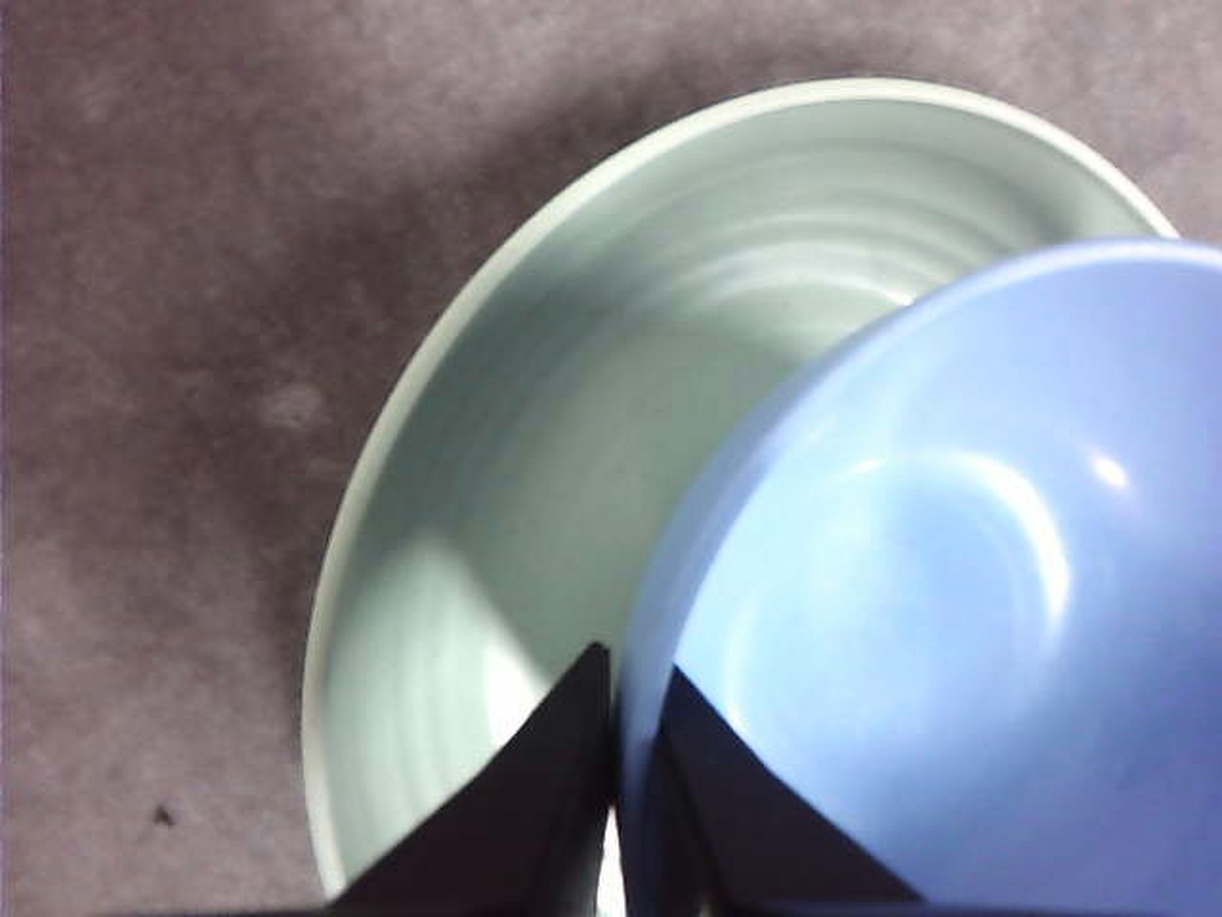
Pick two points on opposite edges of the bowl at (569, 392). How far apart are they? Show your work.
Physical size ≈ 15.2 cm
Edges: (307, 654), (1003, 105)
Apparent size = √((1003 − 307)² + (654 − 105)²) = 886 px
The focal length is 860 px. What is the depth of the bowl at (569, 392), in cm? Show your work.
Depth = focal length × physical size ÷ apparent size = 860 × 15.2 ÷ 886 = 14.8 cm
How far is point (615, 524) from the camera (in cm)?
16.0
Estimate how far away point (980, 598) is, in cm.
16.7
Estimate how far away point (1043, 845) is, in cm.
16.1
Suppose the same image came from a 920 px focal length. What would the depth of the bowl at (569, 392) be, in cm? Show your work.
Depth = focal length × physical size ÷ apparent size = 920 × 15.2 ÷ 886 = 15.8 cm
